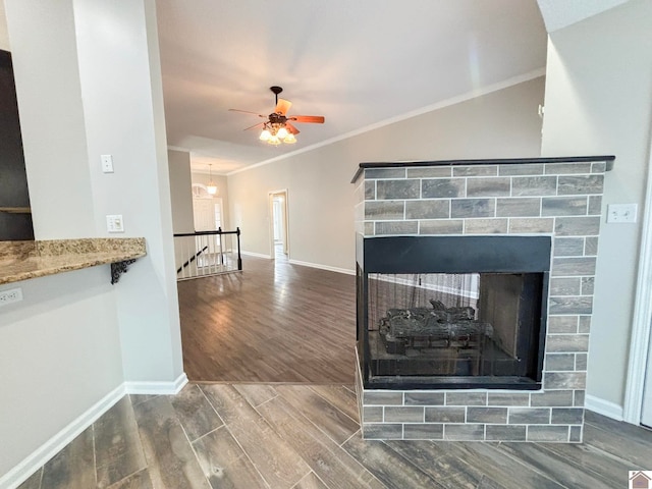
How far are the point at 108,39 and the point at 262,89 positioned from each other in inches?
76.1

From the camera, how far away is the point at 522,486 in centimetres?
114

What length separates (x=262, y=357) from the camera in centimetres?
234

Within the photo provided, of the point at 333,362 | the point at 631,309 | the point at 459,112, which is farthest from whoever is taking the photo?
the point at 459,112

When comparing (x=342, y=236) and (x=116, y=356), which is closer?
(x=116, y=356)

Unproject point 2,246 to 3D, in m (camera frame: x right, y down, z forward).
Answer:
(-1.83, 0.01, 1.51)

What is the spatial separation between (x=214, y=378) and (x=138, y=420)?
0.52m

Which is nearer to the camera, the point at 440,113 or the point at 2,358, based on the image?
the point at 2,358

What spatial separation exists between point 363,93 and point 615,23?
2469 millimetres

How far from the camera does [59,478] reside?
1.22m

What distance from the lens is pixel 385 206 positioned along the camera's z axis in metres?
1.29

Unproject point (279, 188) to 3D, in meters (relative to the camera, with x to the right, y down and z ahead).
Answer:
(-1.26, -1.51, 7.25)

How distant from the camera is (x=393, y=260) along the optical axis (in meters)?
1.32

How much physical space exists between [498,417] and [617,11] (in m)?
2.23

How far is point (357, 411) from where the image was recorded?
163 centimetres

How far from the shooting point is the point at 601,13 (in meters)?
1.46

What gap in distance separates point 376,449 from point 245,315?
7.86 ft

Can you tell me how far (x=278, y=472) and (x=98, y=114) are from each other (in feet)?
7.41

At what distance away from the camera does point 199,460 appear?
1303mm

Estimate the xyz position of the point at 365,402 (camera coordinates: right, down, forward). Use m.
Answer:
(0.21, 0.83, 1.41)

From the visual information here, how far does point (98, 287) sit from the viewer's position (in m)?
1.67

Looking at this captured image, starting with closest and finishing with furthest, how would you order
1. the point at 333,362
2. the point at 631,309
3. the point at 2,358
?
1. the point at 2,358
2. the point at 631,309
3. the point at 333,362
